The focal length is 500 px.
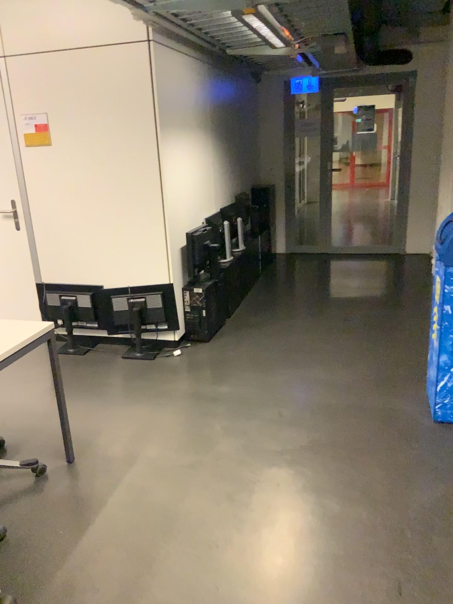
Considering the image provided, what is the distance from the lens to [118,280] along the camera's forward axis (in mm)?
3727

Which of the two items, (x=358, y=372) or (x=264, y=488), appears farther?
(x=358, y=372)

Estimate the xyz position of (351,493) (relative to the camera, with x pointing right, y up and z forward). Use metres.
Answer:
(0.54, -0.85, 2.16)

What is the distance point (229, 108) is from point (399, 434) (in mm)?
3450

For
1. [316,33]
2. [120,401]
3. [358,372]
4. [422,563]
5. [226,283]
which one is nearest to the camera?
[422,563]

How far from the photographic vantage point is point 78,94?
11.0 ft

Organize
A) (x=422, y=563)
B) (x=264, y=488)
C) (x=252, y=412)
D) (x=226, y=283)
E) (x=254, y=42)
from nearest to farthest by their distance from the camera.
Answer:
(x=422, y=563) → (x=264, y=488) → (x=252, y=412) → (x=254, y=42) → (x=226, y=283)

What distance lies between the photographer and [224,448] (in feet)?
8.27

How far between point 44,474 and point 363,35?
3702 mm

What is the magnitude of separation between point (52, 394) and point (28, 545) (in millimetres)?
1275

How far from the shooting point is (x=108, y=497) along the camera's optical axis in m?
2.20

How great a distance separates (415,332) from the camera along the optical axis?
12.6ft

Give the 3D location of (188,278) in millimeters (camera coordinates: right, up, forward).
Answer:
(-279, 129, 3809)

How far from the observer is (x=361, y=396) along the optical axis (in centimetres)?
294

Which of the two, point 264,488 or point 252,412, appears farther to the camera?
point 252,412

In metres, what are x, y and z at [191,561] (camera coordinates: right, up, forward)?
(-0.13, -0.98, 1.85)

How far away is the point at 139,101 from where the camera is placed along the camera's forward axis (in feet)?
10.7

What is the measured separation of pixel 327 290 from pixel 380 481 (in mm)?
2817

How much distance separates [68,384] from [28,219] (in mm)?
1341

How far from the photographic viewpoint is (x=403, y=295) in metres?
4.64

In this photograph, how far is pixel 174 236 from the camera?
3.61 metres

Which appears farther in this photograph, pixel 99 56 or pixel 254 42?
pixel 254 42

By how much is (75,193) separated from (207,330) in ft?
4.57
